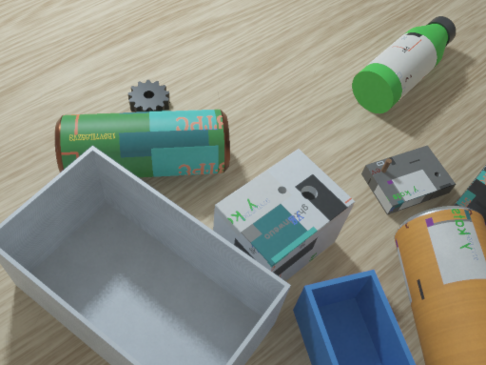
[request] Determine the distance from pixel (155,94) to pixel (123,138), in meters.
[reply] Approximately 0.09 metres.
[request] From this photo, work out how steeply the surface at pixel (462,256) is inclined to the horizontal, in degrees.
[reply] Approximately 11 degrees.
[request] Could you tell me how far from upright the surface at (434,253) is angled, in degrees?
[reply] Approximately 48 degrees.
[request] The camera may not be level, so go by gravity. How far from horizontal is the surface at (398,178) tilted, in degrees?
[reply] Approximately 0 degrees.
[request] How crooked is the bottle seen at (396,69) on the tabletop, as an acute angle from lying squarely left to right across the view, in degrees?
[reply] Approximately 47 degrees.
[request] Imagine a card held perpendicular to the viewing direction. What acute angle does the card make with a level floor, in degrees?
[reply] Approximately 34 degrees.
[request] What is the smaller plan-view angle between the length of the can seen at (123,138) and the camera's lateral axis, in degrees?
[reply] Approximately 7 degrees.
